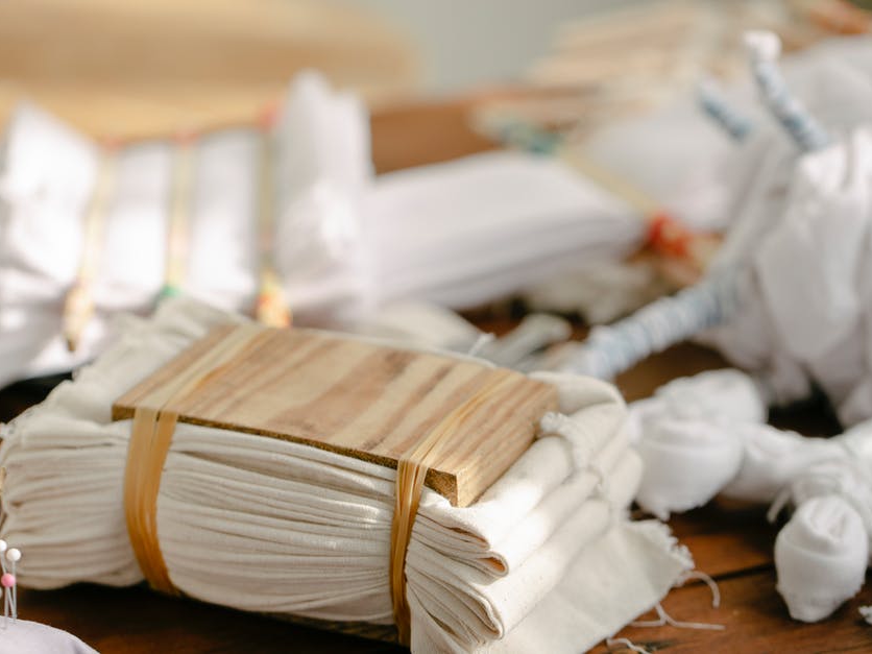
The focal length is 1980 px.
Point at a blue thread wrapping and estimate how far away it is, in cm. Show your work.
Position in the image: (656, 328)
Edges: (565, 371), (737, 286)
Apparent size = sqrt((737 - 565)^2 + (371 - 286)^2) = 192 px
Physical size: about 6.2 cm
Distance = focal length * physical size / apparent size = 1980 * 6.2 / 192 = 63.9 cm
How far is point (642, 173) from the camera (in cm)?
77.0
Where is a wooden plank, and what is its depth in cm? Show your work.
Position in the image: (353, 400)
Edges: (143, 381), (533, 426)
Apparent size = sqrt((533 - 143)^2 + (426 - 381)^2) = 393 px
Physical size: about 10.5 cm
Distance = focal length * physical size / apparent size = 1980 * 10.5 / 393 = 52.9 cm
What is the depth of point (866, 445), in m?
0.567
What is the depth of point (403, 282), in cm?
70.3
